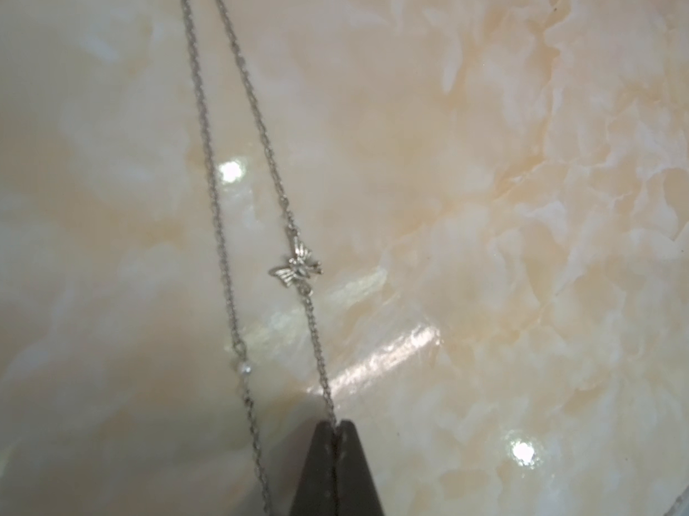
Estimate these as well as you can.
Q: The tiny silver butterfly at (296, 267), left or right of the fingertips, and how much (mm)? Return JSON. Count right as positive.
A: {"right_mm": -11}
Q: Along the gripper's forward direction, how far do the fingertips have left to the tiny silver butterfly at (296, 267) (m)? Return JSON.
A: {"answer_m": 0.022}
